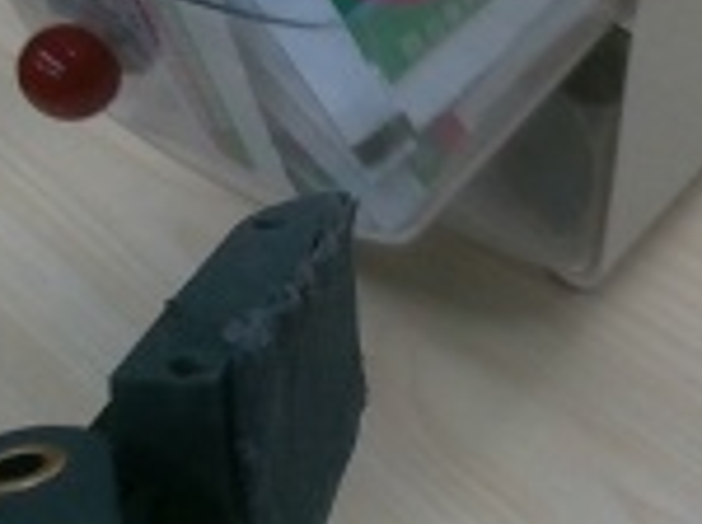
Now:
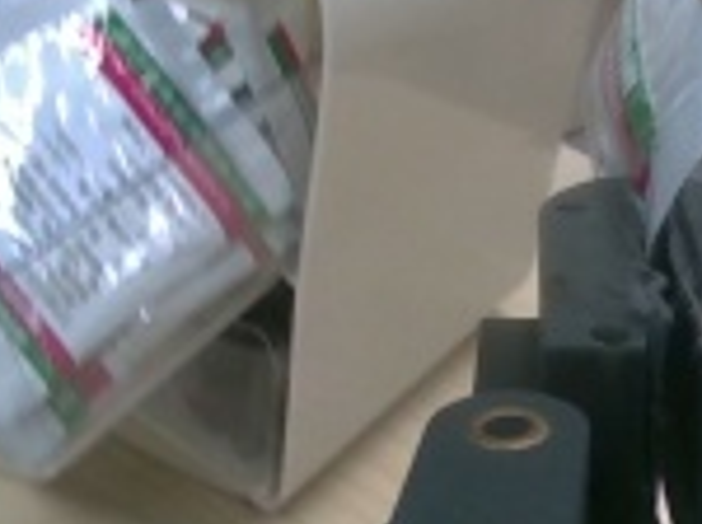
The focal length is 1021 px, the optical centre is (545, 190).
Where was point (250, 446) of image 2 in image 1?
[562, 221]
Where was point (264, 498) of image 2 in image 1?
[580, 275]
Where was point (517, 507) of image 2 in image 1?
on the gripper
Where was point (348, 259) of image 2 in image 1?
[681, 1]
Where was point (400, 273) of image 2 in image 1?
out of view
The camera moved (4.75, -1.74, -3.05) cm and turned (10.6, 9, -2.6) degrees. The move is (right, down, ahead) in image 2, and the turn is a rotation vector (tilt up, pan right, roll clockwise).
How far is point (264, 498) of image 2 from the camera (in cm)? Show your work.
Match in image 1: (580, 275)
Lens distortion: small
With the camera's turn undone = (580, 275) rotated by (-10.6, -9, 2.6) degrees = (409, 470)
Disparity in x = 409 - 264 = 145 px
Pixels from centre = 409 - 545 = -136 px
Depth = (focal length * move right - pixels from centre * move ahead) / disparity = (1021 * 4.75 - (-136) * (-3.05)) / 145 = (4849.75 - 414.8) / 145 = 4434.95 / 145 = 30.6 cm
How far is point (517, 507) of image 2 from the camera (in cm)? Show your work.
Match in image 1: it moves with the camera, so can't triangulate
Depth by eye ~ 6.2 cm
